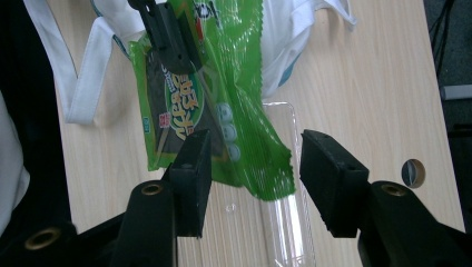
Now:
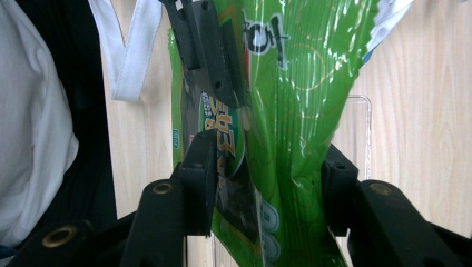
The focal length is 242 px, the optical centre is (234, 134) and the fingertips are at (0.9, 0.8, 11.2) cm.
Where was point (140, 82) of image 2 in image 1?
[94, 106]
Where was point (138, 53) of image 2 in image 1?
[91, 80]
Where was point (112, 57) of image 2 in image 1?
[65, 85]
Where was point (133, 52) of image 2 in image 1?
[86, 79]
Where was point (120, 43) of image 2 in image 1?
[73, 74]
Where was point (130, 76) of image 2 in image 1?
[84, 100]
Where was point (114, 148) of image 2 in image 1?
[70, 174]
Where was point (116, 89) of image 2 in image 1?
[70, 113]
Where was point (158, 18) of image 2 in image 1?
[109, 50]
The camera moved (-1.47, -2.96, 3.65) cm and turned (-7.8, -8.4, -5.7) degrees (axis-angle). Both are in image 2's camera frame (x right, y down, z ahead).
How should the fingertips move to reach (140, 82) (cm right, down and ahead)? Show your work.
Match in image 1: (94, 106)
Lens distortion: small
With the camera's turn undone = (94, 106) rotated by (7.8, 8.4, 5.7) degrees = (140, 63)
Disparity in y = 63 - 82 = -19 px
Pixels from centre = 63 - 134 = -71 px
Depth = (focal length * move down - pixels from centre * move ahead) / disparity = (242 * (-2.96) - (-71) * 3.65) / (-19) = (-716.32 - (-259.15)) / (-19) = -457.17 / (-19) = 24.1 cm
Right of the camera = (x - centre x) * depth / focal length = (140 - 234) * 24.1 / 242 = -9.4 cm
Down from the camera = (y - centre y) * depth / focal length = (82 - 134) * 24.1 / 242 = -5.2 cm
Offset = (right, down, depth) - fingertips = (-9.4, -5.2, 24.1) - (0.9, 0.8, 11.2) = (-10.3, -6.0, 12.9) cm
If I closed now, would that point be between the fingertips? no
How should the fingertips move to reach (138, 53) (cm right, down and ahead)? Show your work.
Match in image 1: (91, 80)
Lens distortion: small
With the camera's turn undone = (91, 80) rotated by (7.8, 8.4, 5.7) degrees = (138, 37)
Disparity in y = 37 - 53 = -16 px
Pixels from centre = 37 - 134 = -97 px
Depth = (focal length * move down - pixels from centre * move ahead) / disparity = (242 * (-2.96) - (-97) * 3.65) / (-16) = (-716.32 - (-354.05)) / (-16) = -362.27 / (-16) = 22.6 cm
Right of the camera = (x - centre x) * depth / focal length = (138 - 234) * 22.6 / 242 = -9.0 cm
Down from the camera = (y - centre y) * depth / focal length = (53 - 134) * 22.6 / 242 = -7.6 cm
Offset = (right, down, depth) - fingertips = (-9.0, -7.6, 22.6) - (0.9, 0.8, 11.2) = (-9.9, -8.4, 11.4) cm
If I closed now, would that point be between the fingertips? no
